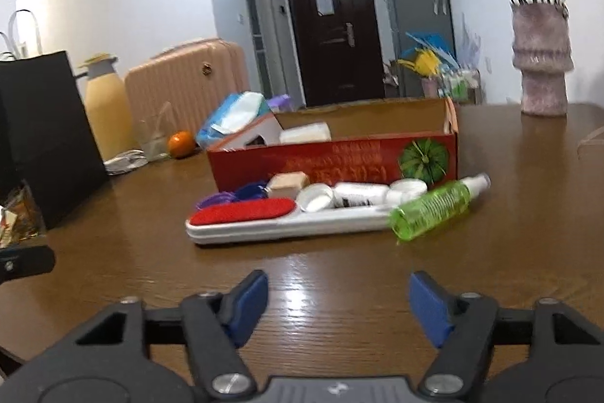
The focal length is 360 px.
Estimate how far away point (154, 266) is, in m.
0.350
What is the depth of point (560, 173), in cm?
40.8
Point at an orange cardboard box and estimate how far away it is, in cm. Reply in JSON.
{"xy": [339, 160], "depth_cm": 43.0}
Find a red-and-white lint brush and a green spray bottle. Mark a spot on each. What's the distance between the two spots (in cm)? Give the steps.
Red-and-white lint brush: at (271, 218), depth ≈ 36.0 cm
Green spray bottle: at (436, 206), depth ≈ 33.5 cm
Offset in the image plane ≈ 16.1 cm
Depth offset = 36.0 - 33.5 = 2.5 cm
Straight-line distance = √(offset in the image plane² + depth offset²) = √(16.1² + 2.5²) = 16.3 cm
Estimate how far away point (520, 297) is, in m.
0.236
